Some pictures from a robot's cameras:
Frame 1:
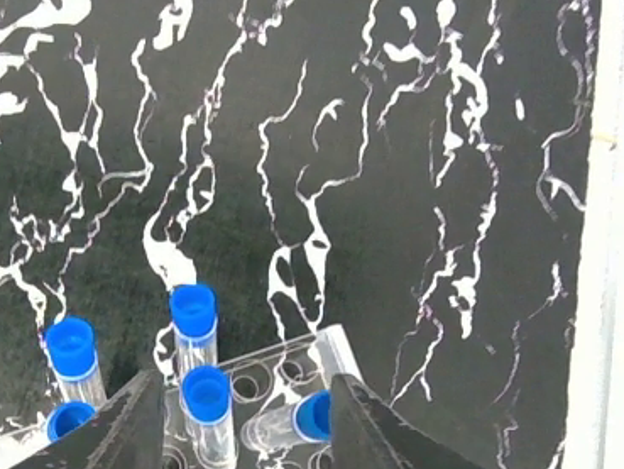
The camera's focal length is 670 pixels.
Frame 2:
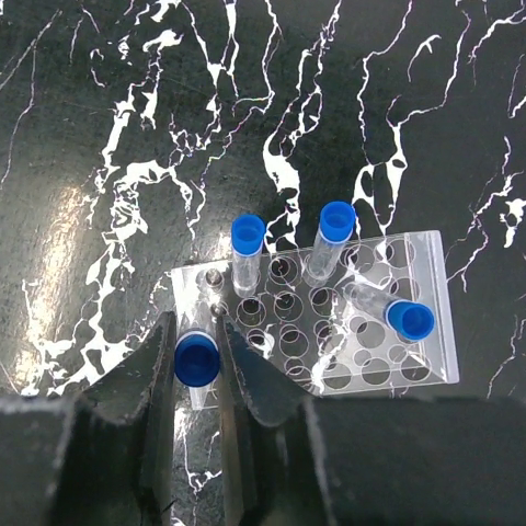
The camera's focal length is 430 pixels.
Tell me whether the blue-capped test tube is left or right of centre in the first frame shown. left
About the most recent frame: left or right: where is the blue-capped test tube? right
